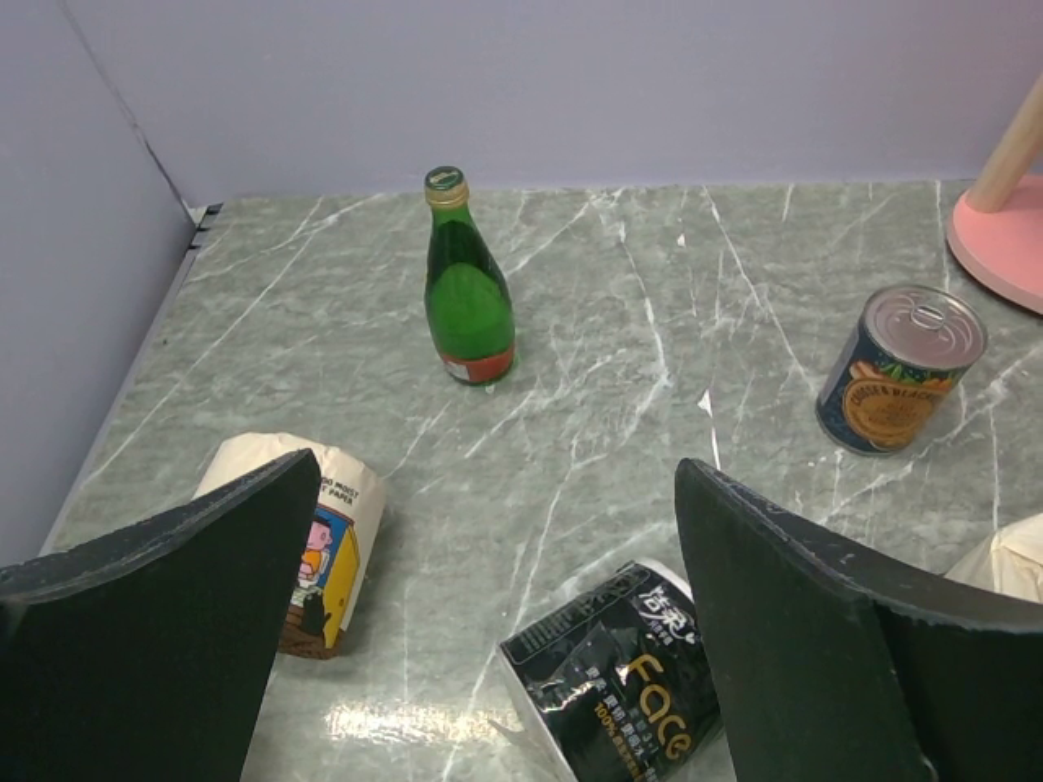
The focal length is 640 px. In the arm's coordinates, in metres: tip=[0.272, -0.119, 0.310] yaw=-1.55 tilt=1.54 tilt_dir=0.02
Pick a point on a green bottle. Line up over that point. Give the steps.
Green bottle: pixel (465, 294)
Going straight down, the gripper lands at: (519, 686)
Error right in the image ≈ -0.043 m
Error up in the image ≈ 0.263 m
Image right, in the arm's axes = (cos(yaw), sin(yaw)) = (cos(-1.55), sin(-1.55)) = (0.021, -1.000)
Image up, in the arm's axes = (-sin(yaw), cos(yaw)) = (1.000, 0.021)
Move = error right × image right + error up × image up = -0.043 × (0.021, -1.000) + 0.263 × (1.000, 0.021) = (0.262, 0.049) m
Goal = tip + move = (0.272, -0.119) + (0.262, 0.049) = (0.534, -0.070) m
Distance to move = √(0.262² + 0.049²) = 0.267 m
Lined up before the move (within 0.02 m)? 0.267 ≥ 0.02, so no
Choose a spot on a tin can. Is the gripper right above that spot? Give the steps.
Tin can: pixel (918, 338)
Going straight down, the gripper lands at: (519, 686)
Error right in the image ≈ 0.254 m
Error up in the image ≈ 0.204 m
Image right, in the arm's axes = (cos(yaw), sin(yaw)) = (cos(-1.55), sin(-1.55)) = (0.021, -1.000)
Image up, in the arm's axes = (-sin(yaw), cos(yaw)) = (1.000, 0.021)
Move = error right × image right + error up × image up = 0.254 × (0.021, -1.000) + 0.204 × (1.000, 0.021) = (0.209, -0.250) m
Goal = tip + move = (0.272, -0.119) + (0.209, -0.250) = (0.481, -0.369) m
Distance to move = √(0.209² + (-0.250)²) = 0.326 m
Lined up (within 0.02 m)? 0.326 ≥ 0.02, so no
